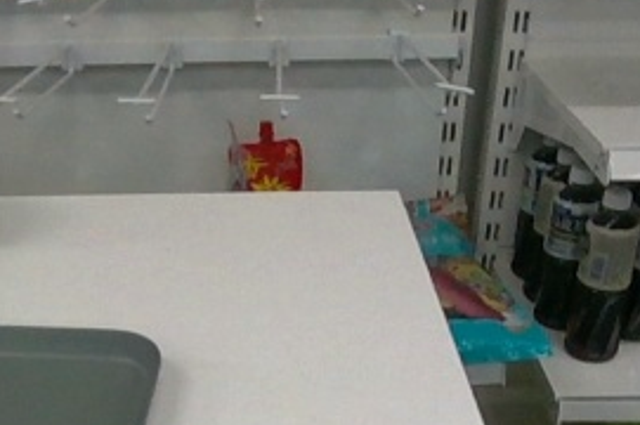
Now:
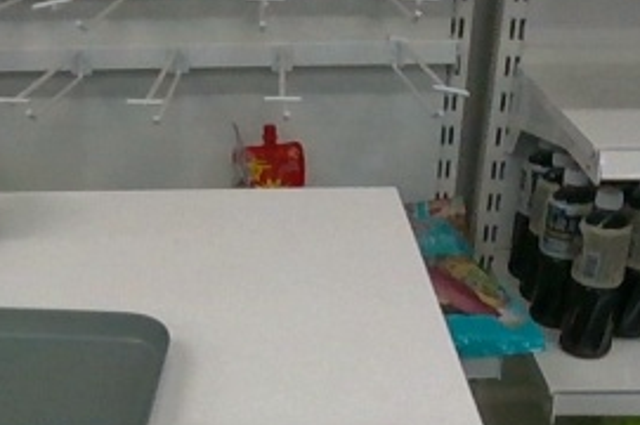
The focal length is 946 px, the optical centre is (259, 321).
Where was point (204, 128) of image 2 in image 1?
[198, 126]
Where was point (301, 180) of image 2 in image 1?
[298, 179]
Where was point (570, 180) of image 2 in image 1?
[576, 179]
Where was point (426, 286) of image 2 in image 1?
[431, 299]
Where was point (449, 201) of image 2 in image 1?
[451, 199]
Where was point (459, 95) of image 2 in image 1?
[462, 93]
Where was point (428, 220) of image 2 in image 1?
[429, 219]
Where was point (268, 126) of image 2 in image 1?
[264, 123]
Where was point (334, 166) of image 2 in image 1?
[332, 163]
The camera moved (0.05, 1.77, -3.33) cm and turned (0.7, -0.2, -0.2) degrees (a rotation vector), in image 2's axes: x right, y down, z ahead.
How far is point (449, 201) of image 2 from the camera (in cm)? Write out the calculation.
In image 1: (451, 199)
Lens distortion: small
Without the rotation = (451, 199) rotated by (-0.7, 0.2, 0.2) degrees = (455, 211)
Disparity in y = 211 - 201 = 10 px
Pixels from centre = 211 - 321 = -110 px
Depth = (focal length * move down - pixels from centre * move ahead) / disparity = (946 * 1.77 - (-110) * (-3.33)) / 10 = (1674.42 - 366.3) / 10 = 1308.12 / 10 = 130.8 cm
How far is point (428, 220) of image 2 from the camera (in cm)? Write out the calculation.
In image 1: (429, 219)
Lens distortion: small
Without the rotation = (429, 219) rotated by (-0.7, 0.2, 0.2) degrees = (433, 231)
Disparity in y = 231 - 220 = 11 px
Pixels from centre = 231 - 321 = -90 px
Depth = (focal length * move down - pixels from centre * move ahead) / disparity = (946 * 1.77 - (-90) * (-3.33)) / 11 = (1674.42 - 299.7) / 11 = 1374.72 / 11 = 125.0 cm
